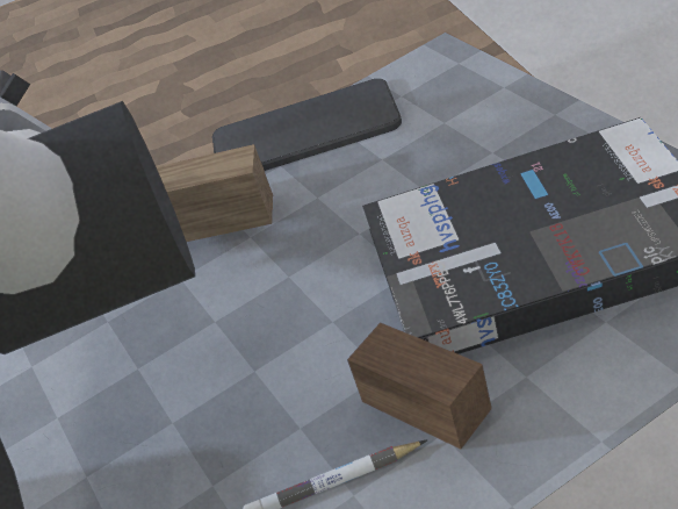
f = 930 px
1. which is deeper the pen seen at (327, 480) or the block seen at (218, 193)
the block
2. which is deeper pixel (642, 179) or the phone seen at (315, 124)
the phone seen at (315, 124)
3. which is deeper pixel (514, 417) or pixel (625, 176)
pixel (625, 176)
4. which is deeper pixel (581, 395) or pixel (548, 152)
pixel (548, 152)
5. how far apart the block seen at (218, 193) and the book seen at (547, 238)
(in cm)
about 23.5 cm
